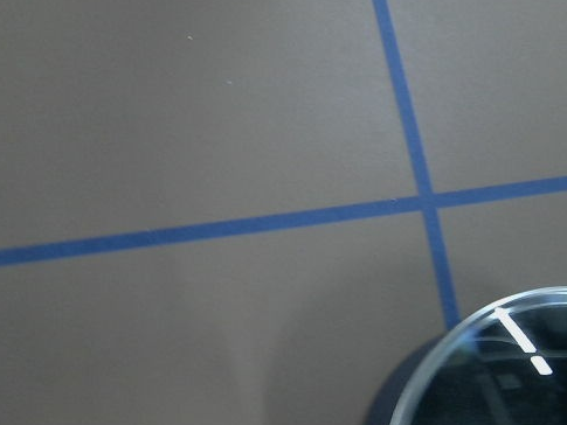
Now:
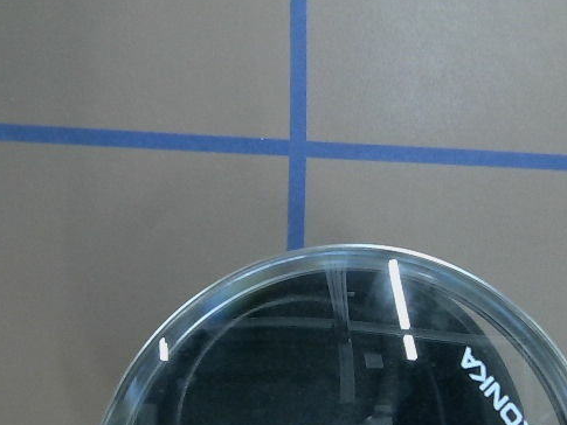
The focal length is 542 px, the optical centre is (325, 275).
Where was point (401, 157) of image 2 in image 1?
[520, 192]
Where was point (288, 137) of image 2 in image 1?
[416, 193]
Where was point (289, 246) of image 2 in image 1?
[441, 294]
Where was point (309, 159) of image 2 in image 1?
[440, 210]
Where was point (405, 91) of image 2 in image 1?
[508, 133]
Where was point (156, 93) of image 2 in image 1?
[289, 176]
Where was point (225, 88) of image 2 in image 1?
[350, 159]
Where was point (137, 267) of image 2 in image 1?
[309, 341]
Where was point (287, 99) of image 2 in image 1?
[407, 159]
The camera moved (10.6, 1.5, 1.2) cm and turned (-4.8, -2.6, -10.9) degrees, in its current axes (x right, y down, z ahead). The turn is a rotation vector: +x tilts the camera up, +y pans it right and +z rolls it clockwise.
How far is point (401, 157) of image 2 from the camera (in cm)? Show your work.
Match in image 1: (520, 192)
Lens distortion: small
Corrected for the turn = (520, 192) rotated by (4.8, 2.6, 10.9) degrees = (568, 185)
Disparity in x = 568 - 401 = 167 px
Pixels from centre = 568 - 325 = 243 px
Depth = (focal length × move right - pixels from centre × move ahead) / disparity = (542 × 10.6 - 243 × 1.2) / 167 = (5745.2 - 291.6) / 167 = 5453.6 / 167 = 32.7 cm
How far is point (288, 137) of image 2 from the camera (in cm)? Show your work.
Match in image 1: (416, 193)
Lens distortion: small
Corrected for the turn = (416, 193) rotated by (4.8, 2.6, 10.9) degrees = (462, 167)
Disparity in x = 462 - 288 = 174 px
Pixels from centre = 462 - 325 = 137 px
Depth = (focal length × move right - pixels from centre × move ahead) / disparity = (542 × 10.6 - 137 × 1.2) / 174 = (5745.2 - 164.4) / 174 = 5580.8 / 174 = 32.1 cm
